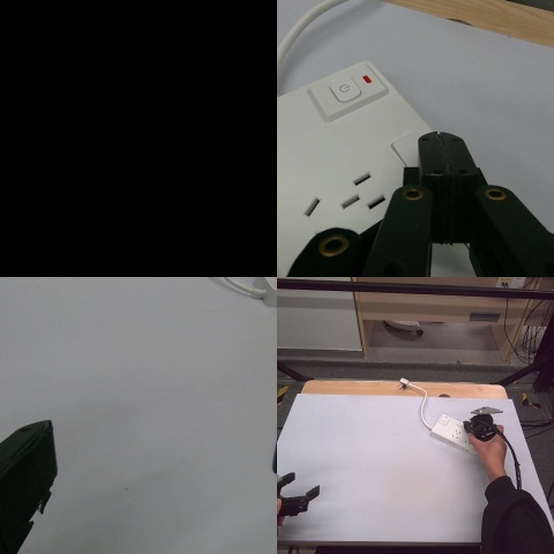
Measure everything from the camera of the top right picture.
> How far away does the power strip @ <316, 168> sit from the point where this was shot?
The distance from the camera to the power strip @ <316, 168> is 0.113 meters.
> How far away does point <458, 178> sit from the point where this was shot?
The distance from the camera to point <458, 178> is 0.078 meters.
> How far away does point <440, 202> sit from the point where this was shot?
The distance from the camera to point <440, 202> is 0.079 meters.
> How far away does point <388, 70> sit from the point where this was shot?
The distance from the camera to point <388, 70> is 0.183 meters.
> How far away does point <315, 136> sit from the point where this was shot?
The distance from the camera to point <315, 136> is 0.122 meters.
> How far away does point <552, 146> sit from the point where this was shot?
The distance from the camera to point <552, 146> is 0.150 meters.
